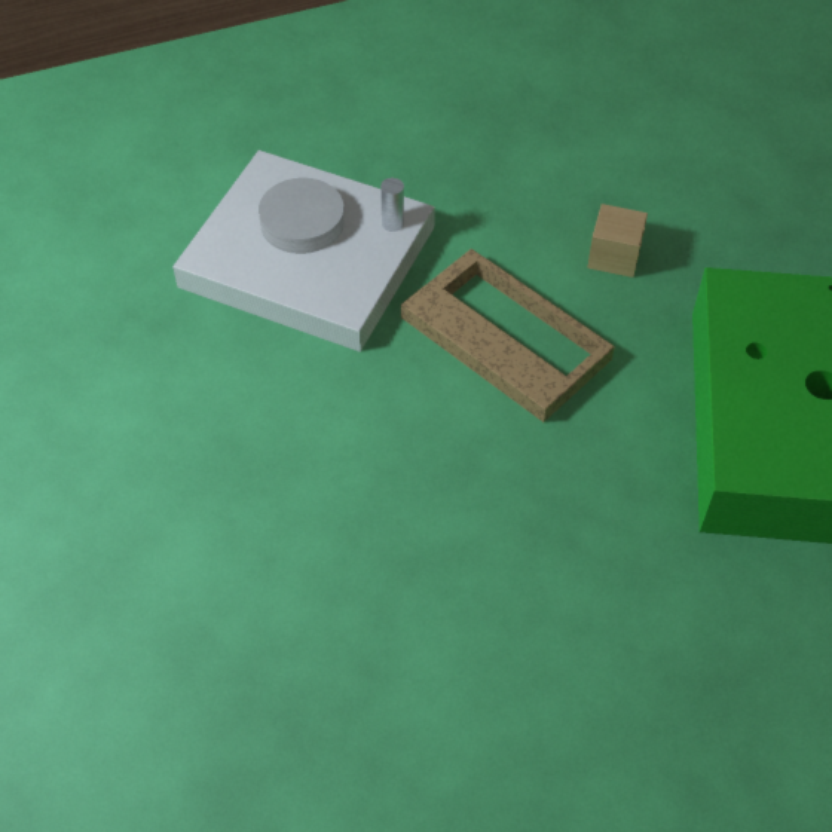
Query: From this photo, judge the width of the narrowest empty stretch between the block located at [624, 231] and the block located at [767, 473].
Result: About 42 mm
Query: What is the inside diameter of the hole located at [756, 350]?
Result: About 11 mm
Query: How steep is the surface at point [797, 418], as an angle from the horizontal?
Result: About 0 degrees
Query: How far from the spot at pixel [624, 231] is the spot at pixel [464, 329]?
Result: About 114 mm
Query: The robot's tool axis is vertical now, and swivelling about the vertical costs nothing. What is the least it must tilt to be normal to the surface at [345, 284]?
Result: About 0 degrees
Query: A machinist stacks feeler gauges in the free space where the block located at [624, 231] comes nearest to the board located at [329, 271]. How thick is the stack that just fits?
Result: About 97 mm
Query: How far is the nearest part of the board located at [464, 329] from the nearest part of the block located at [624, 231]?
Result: About 44 mm
